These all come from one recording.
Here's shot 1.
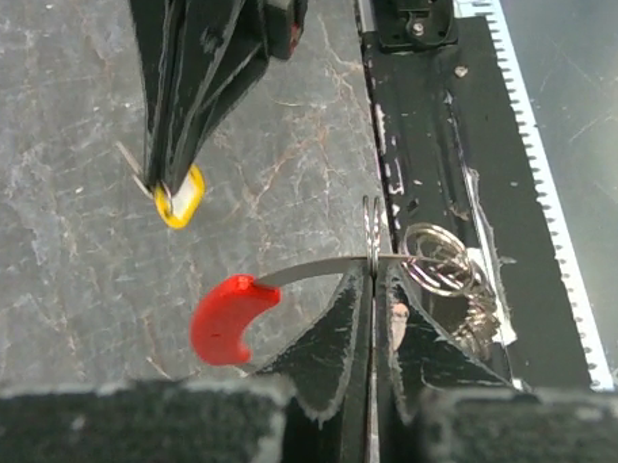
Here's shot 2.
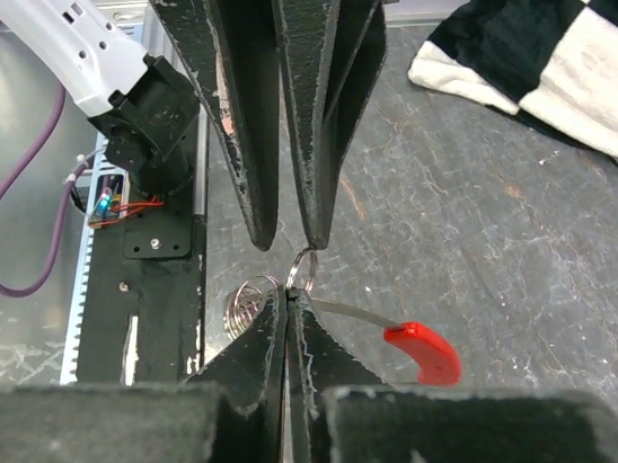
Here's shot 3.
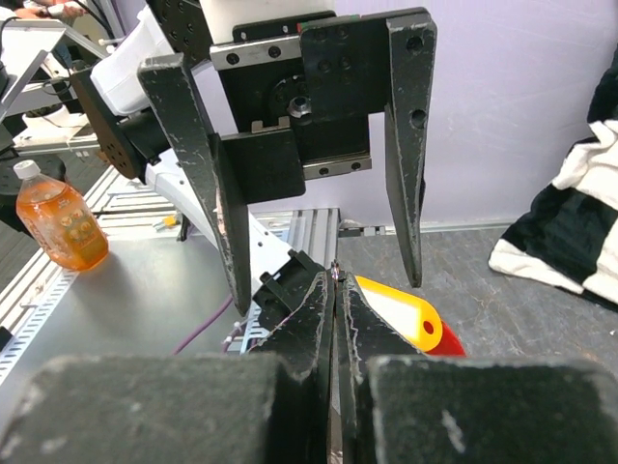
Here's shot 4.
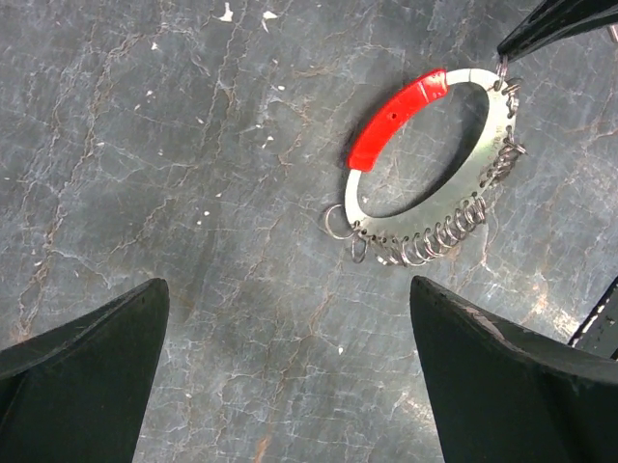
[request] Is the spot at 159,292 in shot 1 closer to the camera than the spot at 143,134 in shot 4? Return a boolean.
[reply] False
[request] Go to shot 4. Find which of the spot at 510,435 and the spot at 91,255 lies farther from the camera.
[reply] The spot at 91,255
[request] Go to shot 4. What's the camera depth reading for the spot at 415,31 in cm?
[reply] Around 27.0 centimeters
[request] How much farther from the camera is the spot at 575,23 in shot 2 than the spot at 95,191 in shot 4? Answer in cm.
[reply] 25.9 centimeters
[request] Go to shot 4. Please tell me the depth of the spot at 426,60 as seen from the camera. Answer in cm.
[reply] Around 27.5 centimeters
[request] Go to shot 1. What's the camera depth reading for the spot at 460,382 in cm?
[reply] Around 7.6 centimeters
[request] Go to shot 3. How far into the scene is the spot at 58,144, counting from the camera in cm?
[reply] Around 117.8 centimeters
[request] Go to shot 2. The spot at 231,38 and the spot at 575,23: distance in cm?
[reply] Around 48.8 centimeters
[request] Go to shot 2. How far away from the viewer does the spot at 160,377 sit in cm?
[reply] Around 43.7 centimeters
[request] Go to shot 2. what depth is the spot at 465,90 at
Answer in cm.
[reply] Around 59.3 centimeters
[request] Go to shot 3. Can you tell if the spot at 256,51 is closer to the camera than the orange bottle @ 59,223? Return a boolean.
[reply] True
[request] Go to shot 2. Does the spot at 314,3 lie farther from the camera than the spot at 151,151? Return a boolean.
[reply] False
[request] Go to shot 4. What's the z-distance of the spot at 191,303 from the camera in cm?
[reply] Around 26.2 centimeters
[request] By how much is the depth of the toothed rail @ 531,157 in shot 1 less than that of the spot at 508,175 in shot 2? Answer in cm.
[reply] 10.6 centimeters
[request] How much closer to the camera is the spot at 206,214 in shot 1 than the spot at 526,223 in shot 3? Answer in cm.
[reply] 20.9 centimeters
